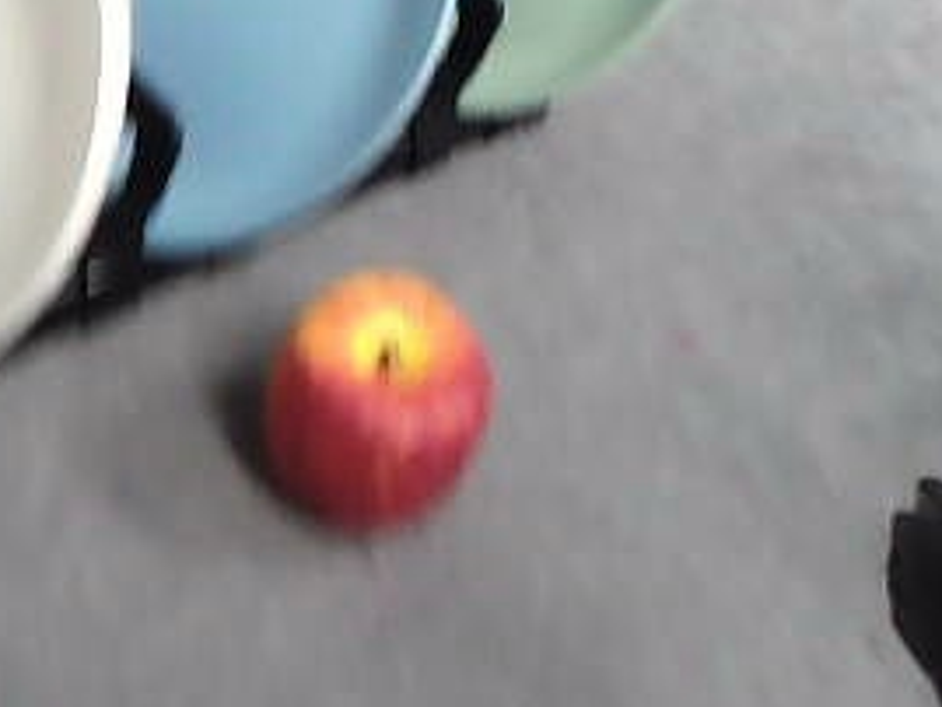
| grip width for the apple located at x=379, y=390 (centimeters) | 6.5 |
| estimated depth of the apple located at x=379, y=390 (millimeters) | 467 |
